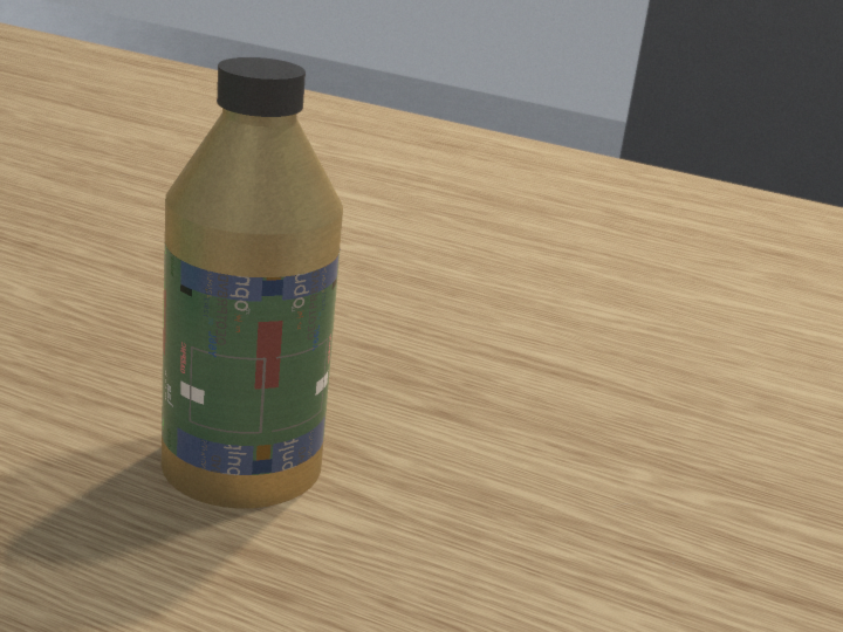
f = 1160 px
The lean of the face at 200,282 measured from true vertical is 0 degrees.
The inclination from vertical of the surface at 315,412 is 0 degrees.
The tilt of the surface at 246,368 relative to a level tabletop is 90 degrees.
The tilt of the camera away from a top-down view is 65 degrees.
